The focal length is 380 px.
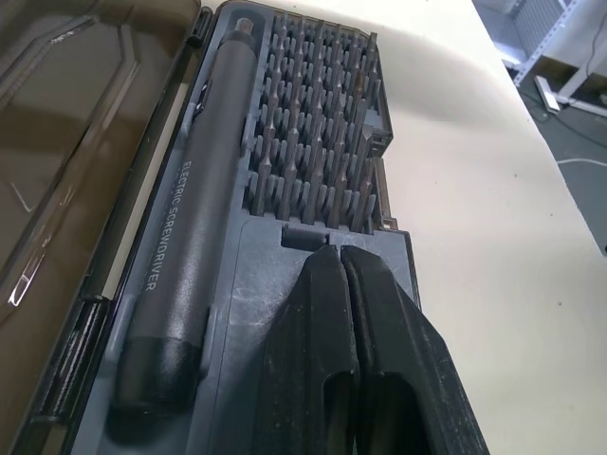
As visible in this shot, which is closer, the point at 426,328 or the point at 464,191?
the point at 426,328

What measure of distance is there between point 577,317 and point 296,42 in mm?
157

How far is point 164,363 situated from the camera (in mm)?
70

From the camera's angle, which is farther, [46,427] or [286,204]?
[286,204]

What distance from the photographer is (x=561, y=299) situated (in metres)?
0.137

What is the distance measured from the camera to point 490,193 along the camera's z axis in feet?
0.530

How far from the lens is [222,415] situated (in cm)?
7.4

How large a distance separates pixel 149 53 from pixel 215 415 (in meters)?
0.141

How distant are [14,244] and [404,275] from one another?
10.3cm

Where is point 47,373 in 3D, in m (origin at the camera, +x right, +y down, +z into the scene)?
(-0.055, 0.031, 0.080)

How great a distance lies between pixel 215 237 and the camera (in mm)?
93

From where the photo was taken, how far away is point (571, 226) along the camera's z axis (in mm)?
167

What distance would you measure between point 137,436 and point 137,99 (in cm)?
11.3

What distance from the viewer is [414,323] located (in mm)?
67

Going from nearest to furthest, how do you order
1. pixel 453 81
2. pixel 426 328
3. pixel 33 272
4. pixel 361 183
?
pixel 426 328 < pixel 33 272 < pixel 361 183 < pixel 453 81

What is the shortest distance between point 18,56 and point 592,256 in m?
0.237

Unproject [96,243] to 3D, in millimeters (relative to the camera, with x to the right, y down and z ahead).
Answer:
(-56, 4, 102)

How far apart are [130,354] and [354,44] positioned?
0.524 feet

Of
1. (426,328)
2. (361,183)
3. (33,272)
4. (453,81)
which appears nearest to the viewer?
(426,328)

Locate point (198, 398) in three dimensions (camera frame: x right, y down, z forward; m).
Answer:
(-0.021, 0.034, 0.075)

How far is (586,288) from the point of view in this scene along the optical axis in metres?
0.145

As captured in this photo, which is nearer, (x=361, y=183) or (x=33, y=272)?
(x=33, y=272)

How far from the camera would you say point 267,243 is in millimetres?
103
